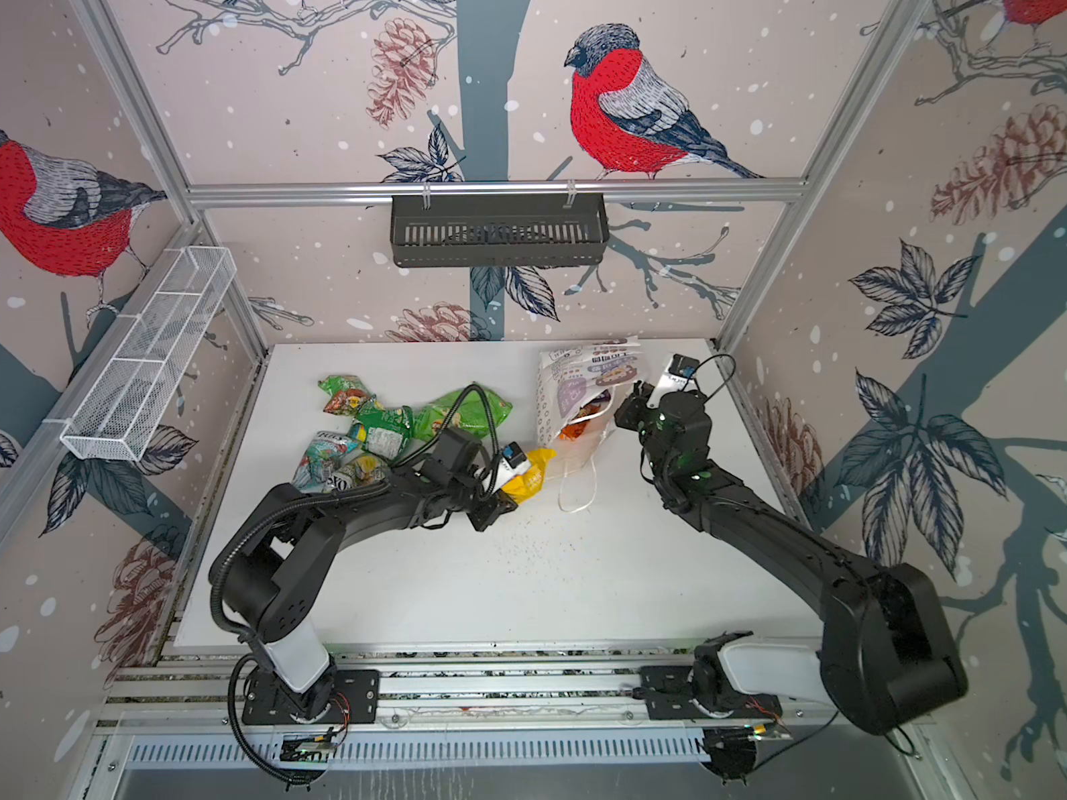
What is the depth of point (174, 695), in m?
0.762
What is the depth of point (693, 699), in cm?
72.7
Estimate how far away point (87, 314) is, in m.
0.735
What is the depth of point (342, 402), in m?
1.053
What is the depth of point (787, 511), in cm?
97.3
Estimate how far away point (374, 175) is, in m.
0.943
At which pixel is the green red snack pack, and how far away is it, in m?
(347, 393), 1.056 m
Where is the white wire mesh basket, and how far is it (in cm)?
(112, 423), 70.0 cm
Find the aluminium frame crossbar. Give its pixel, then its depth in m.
(197, 194), 0.934 m
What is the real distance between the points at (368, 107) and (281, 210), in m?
0.285
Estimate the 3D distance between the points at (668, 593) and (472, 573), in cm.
34.0
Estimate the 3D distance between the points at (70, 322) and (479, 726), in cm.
84.0
